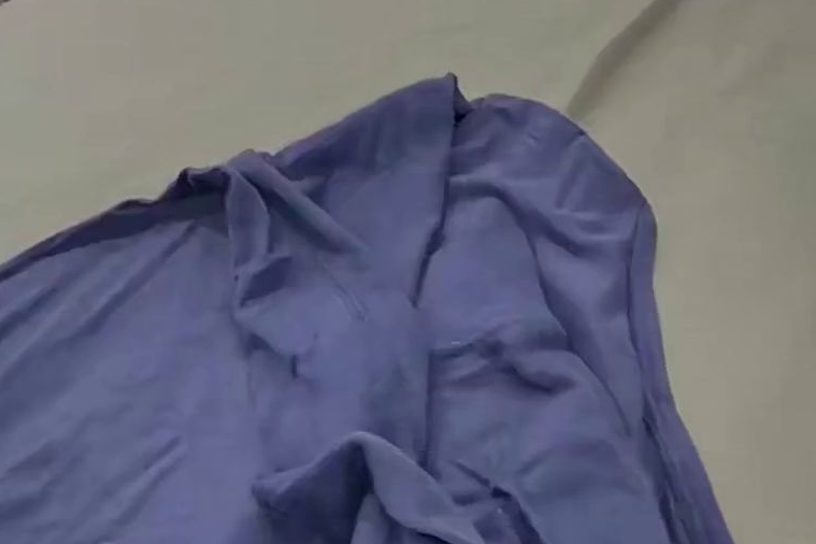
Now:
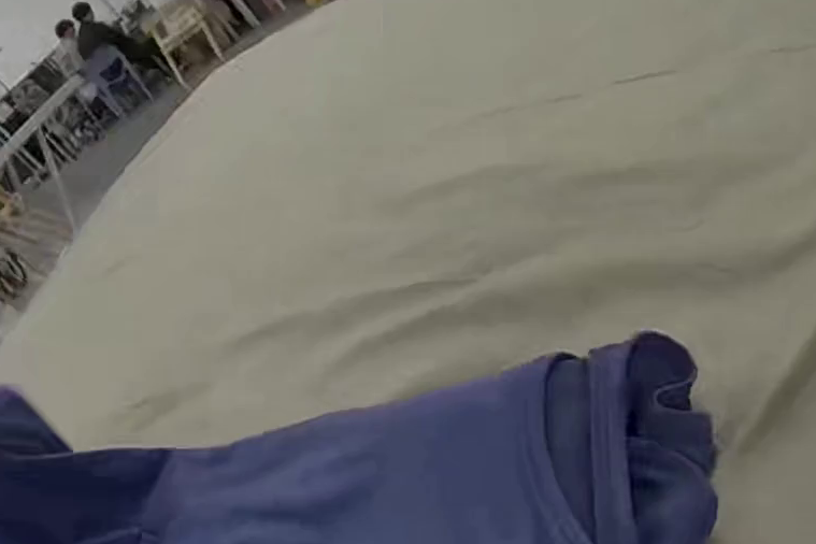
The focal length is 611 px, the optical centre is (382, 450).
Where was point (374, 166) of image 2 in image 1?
[2, 165]
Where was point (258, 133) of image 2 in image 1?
out of view
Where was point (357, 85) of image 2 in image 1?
[22, 74]
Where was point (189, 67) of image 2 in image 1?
out of view
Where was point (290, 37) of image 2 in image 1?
out of view
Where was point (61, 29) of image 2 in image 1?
out of view
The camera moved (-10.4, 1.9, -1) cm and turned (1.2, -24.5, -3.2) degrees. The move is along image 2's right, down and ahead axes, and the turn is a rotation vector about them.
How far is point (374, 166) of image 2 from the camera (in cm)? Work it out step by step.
Same point in image 1: (2, 165)
Lens distortion: too large to triangulate
Depth ≈ 55.6 cm
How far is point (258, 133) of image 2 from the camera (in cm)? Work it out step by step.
Same point in image 1: out of view, so can't triangulate
Depth ≈ 82.0 cm
